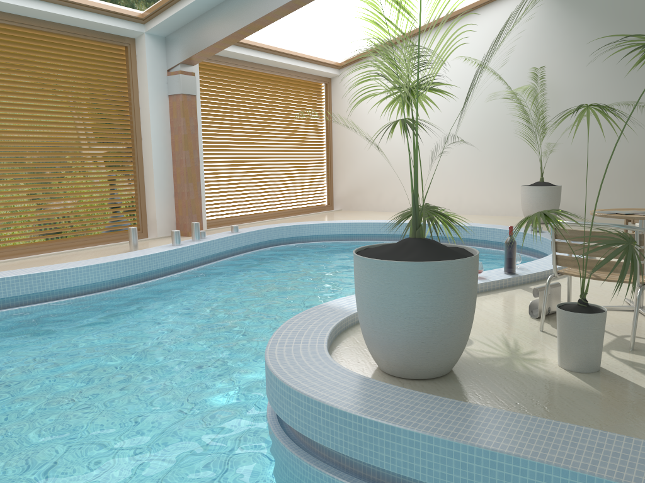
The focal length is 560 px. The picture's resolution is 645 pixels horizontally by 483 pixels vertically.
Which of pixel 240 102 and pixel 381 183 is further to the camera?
pixel 381 183

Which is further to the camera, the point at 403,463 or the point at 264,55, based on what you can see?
the point at 264,55

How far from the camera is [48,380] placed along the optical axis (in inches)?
144

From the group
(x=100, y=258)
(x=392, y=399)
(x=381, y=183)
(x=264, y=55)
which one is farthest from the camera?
(x=381, y=183)

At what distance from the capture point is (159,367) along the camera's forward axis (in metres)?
3.85

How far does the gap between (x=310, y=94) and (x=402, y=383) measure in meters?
10.5

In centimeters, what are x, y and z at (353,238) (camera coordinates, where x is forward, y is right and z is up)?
(981, 55, 5)

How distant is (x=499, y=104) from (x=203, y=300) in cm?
753

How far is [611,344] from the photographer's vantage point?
336 centimetres

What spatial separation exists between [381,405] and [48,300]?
4627 millimetres

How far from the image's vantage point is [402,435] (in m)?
2.21

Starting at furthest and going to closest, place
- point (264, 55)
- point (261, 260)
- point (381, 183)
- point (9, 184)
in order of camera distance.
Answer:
point (9, 184), point (381, 183), point (264, 55), point (261, 260)

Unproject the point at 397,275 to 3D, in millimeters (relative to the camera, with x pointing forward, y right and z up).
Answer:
(2692, 360, -162)

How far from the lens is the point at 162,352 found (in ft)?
13.7

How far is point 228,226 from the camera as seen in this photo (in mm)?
9898

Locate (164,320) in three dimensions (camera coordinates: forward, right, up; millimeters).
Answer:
(5020, -1424, -710)

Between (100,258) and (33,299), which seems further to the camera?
(100,258)

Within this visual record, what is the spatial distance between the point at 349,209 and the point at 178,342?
882cm

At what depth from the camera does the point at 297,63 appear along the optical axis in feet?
37.0

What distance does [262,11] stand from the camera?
741cm

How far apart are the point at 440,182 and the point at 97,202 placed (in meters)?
6.68

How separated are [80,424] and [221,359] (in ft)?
3.74

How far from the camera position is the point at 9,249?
7007mm
